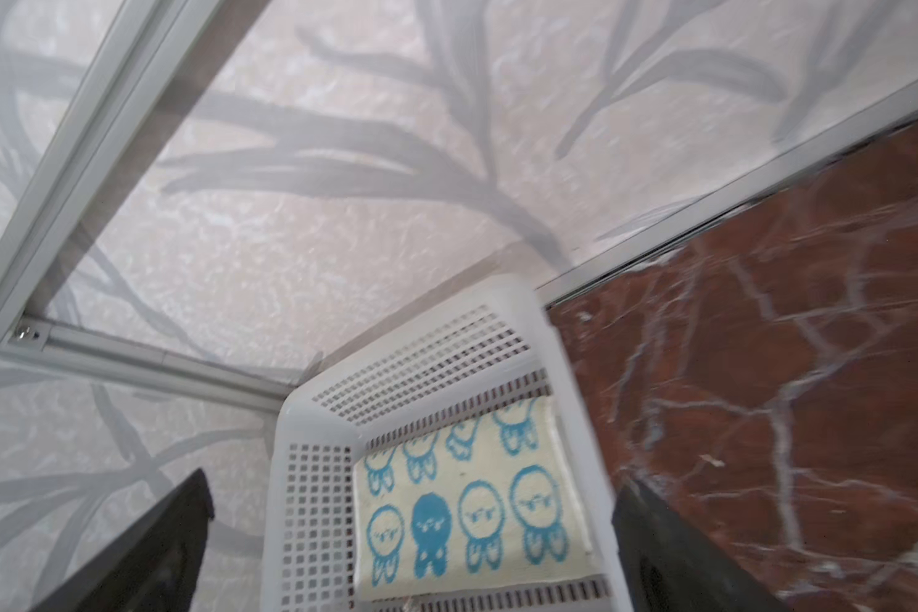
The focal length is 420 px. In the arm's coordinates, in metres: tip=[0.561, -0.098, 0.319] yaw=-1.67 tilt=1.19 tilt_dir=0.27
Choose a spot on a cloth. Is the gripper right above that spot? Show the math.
Cloth: at (468, 505)
Spot straight below the gripper: (702, 539)
Gap right in the image ≈ -0.181 m
Gap up in the image ≈ 0.030 m
Image right, in the arm's axes = (cos(yaw), sin(yaw)) = (cos(-1.67), sin(-1.67)) = (-0.099, -0.995)
Image up, in the arm's axes = (-sin(yaw), cos(yaw)) = (0.995, -0.099)
Move = gap right * image right + gap up * image up = -0.181 * (-0.099, -0.995) + 0.030 * (0.995, -0.099) = (0.048, 0.177) m
New position = tip + move = (0.561, -0.098) + (0.048, 0.177) = (0.609, 0.079) m
Length of the move = sqrt(0.048^2 + 0.177^2) = 0.183 m
Lined up (within 0.02 m)? 0.183 >= 0.02, so no
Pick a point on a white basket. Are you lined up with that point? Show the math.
White basket: at (476, 353)
Spot straight below the gripper: (702, 539)
Gap right in the image ≈ -0.141 m
Gap up in the image ≈ 0.154 m
Image right, in the arm's axes = (cos(yaw), sin(yaw)) = (cos(-1.67), sin(-1.67)) = (-0.099, -0.995)
Image up, in the arm's axes = (-sin(yaw), cos(yaw)) = (0.995, -0.099)
Move = gap right * image right + gap up * image up = -0.141 * (-0.099, -0.995) + 0.154 * (0.995, -0.099) = (0.167, 0.125) m
New position = tip + move = (0.561, -0.098) + (0.167, 0.125) = (0.728, 0.027) m
Length of the move = sqrt(0.167^2 + 0.125^2) = 0.209 m
Lined up (within 0.02 m)? 0.209 >= 0.02, so no
